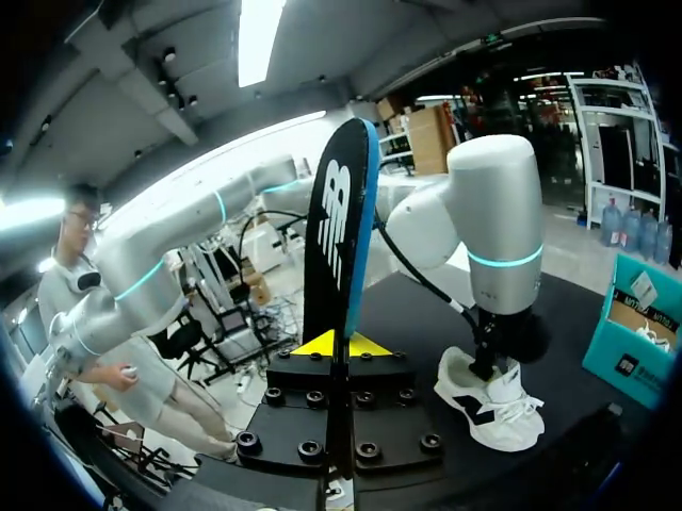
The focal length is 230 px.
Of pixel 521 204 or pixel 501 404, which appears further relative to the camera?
pixel 501 404

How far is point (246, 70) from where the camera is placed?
4.779 ft

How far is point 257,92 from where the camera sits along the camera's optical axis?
3497 millimetres

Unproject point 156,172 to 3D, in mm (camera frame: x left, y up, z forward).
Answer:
(4087, 1713, 3457)

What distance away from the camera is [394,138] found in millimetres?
4650

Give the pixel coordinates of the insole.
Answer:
(336, 235)

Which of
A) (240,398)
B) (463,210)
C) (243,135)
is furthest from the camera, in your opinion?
(243,135)

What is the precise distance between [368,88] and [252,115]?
2647 mm

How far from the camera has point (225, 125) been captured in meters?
3.82

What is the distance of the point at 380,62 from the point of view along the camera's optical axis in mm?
3201

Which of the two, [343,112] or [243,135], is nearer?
[243,135]

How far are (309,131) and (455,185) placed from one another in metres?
5.15

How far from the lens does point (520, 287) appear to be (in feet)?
0.61

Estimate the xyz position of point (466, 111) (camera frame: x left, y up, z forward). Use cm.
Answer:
(-185.6, 210.7, 254.2)

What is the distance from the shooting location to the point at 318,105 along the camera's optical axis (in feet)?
14.52

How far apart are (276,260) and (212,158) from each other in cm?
261.7

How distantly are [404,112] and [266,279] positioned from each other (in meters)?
4.37

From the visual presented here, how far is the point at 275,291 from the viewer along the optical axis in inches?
120.47
